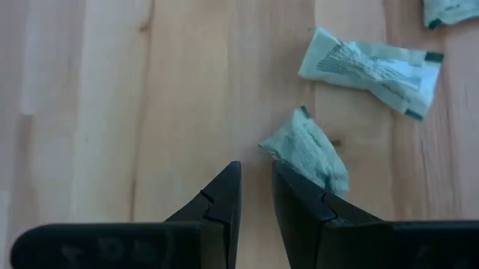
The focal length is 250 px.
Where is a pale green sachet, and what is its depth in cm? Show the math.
Pixel: (298, 146)
Edges: (282, 127), (345, 191)
Span in the image = sqrt((345 - 282)^2 + (191 - 127)^2) = 90 px
Actual span ≈ 3.8 cm
Depth = focal length * actual span / span in the image = 250 * 3.8 / 90 = 10.6 cm
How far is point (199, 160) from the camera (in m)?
0.125
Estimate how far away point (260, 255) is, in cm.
11.4
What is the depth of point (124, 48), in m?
0.140
